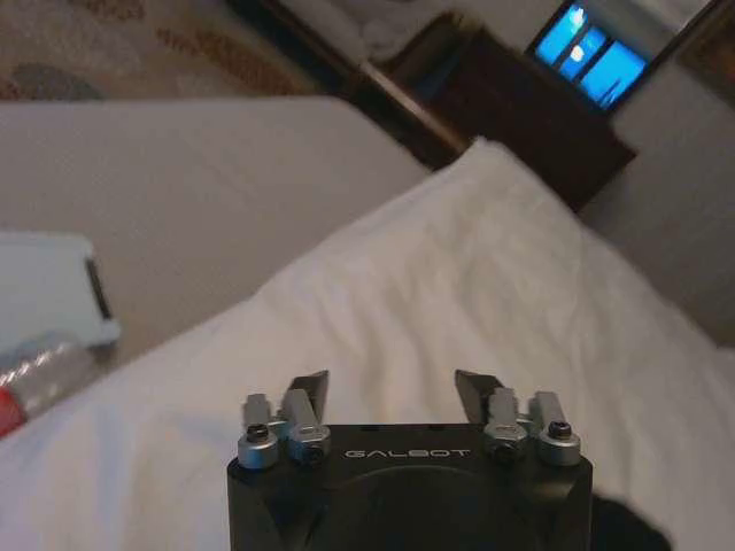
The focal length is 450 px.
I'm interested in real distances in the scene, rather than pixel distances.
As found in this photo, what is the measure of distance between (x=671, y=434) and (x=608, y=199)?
288.0 centimetres

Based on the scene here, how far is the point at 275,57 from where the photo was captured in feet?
9.188

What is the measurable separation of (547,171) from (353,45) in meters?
1.379

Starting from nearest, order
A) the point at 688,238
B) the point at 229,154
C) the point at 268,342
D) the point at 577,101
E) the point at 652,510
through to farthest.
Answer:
the point at 268,342
the point at 652,510
the point at 229,154
the point at 577,101
the point at 688,238

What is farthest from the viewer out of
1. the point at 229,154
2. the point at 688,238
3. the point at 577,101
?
the point at 688,238

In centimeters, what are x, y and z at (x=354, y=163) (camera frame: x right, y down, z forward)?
(-4.1, -30.2, 113.8)

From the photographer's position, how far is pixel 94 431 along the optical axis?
227mm

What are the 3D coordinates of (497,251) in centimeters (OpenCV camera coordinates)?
(20.8, -5.2, 74.5)

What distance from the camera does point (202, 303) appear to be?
54.0cm

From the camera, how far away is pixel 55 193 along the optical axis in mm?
523

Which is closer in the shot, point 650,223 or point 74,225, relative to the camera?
point 74,225

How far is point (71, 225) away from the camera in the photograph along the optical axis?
0.504m

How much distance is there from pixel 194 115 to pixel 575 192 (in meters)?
2.455

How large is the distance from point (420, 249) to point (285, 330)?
0.865 feet

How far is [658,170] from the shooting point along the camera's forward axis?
2.944 meters

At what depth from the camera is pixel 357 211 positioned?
961 mm

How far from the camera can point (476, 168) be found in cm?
114.7

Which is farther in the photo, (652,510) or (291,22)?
(291,22)

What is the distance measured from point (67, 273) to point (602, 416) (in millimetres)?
585

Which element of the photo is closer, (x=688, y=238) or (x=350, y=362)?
(x=350, y=362)

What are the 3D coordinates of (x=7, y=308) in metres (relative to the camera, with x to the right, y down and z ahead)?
(-0.313, 0.021, 0.387)

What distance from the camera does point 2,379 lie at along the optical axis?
310mm

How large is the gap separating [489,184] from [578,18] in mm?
2454
